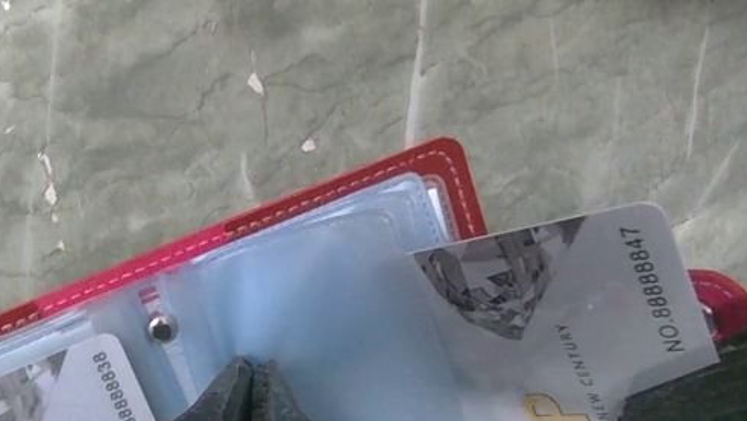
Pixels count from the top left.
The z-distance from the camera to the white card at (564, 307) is 11.2 cm.
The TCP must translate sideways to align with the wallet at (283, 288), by 0.7 cm to the right.
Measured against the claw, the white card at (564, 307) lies right.
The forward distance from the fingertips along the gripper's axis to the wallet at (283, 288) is 1.1 cm.
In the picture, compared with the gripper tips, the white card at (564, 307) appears higher.
